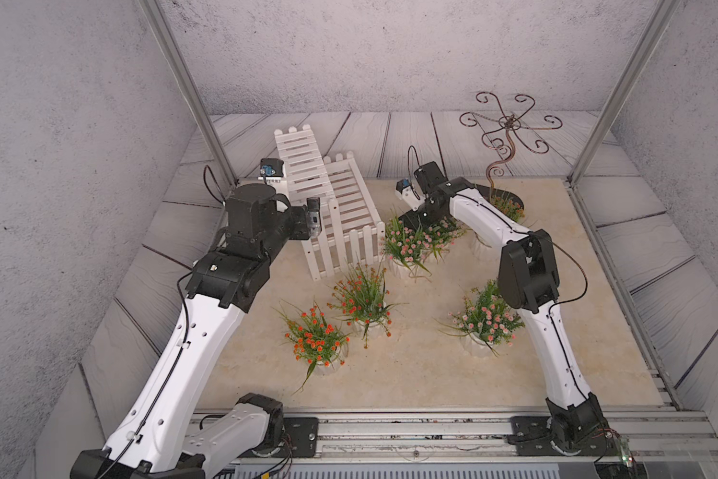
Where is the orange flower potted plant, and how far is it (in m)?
(314, 343), 0.722 m
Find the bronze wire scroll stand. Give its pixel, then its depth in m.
(508, 124), 0.925 m
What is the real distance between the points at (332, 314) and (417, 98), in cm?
64.2
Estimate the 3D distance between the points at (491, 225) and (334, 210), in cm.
33.9
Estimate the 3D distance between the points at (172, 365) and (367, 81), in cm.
81.8
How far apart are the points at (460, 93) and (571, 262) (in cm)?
61.3
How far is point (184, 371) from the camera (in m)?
0.409
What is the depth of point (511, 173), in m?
1.266
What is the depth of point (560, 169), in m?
1.245
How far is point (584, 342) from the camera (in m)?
0.874
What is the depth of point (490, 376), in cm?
82.8
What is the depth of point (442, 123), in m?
1.106
